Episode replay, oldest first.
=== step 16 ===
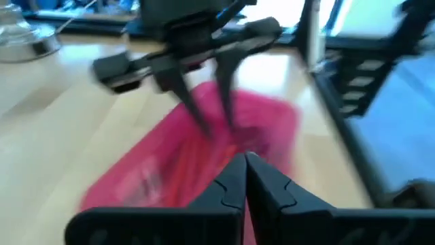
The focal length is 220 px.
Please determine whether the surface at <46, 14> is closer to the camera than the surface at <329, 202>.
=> no
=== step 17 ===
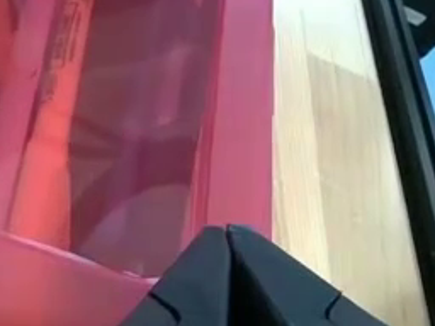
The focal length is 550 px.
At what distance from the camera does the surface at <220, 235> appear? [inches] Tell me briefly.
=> Close to 4.0 inches.
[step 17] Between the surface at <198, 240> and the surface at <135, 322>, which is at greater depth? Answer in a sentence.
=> My answer is the surface at <198, 240>.
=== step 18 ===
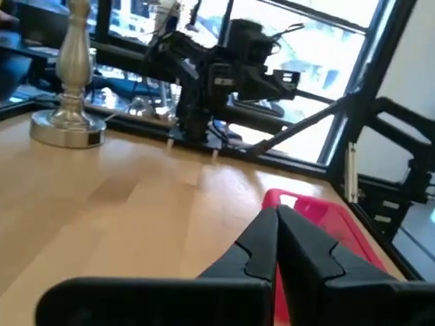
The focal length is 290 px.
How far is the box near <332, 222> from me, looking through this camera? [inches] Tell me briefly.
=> Roughly 17.2 inches from the viewpoint.
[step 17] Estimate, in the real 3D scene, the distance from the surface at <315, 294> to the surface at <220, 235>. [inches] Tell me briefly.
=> roughly 1.1 inches
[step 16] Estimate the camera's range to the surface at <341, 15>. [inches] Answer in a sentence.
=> The surface at <341, 15> sits about 20.3 inches away.
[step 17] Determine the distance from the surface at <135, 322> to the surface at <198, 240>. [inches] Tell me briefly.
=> roughly 1.3 inches
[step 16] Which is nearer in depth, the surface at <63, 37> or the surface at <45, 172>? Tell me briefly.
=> The surface at <45, 172>.
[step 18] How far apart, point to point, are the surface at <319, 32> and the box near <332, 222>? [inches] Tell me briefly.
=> Roughly 113.4 inches.
